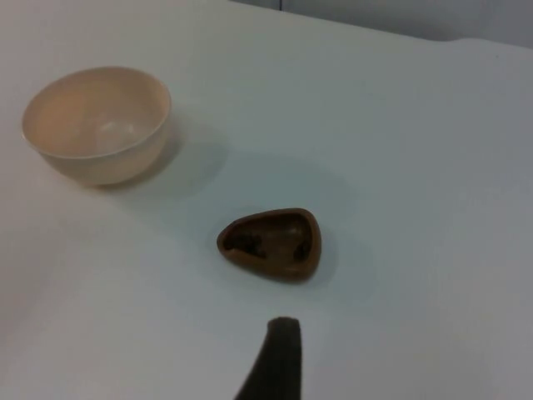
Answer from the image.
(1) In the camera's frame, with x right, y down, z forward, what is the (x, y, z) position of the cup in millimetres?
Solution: (8, 27, 474)
